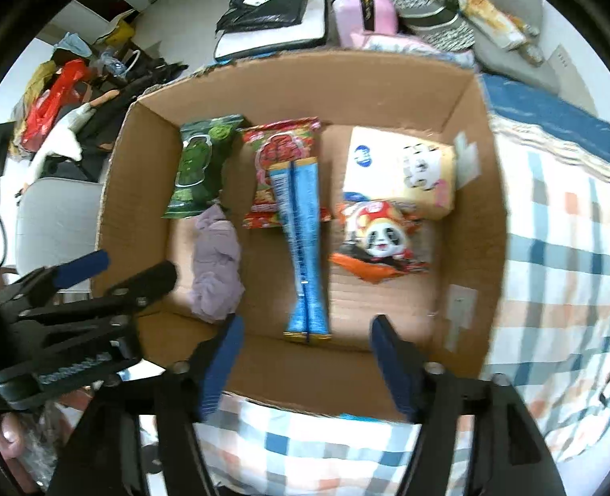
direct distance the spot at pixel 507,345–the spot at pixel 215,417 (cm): 38
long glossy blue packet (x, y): 304,247
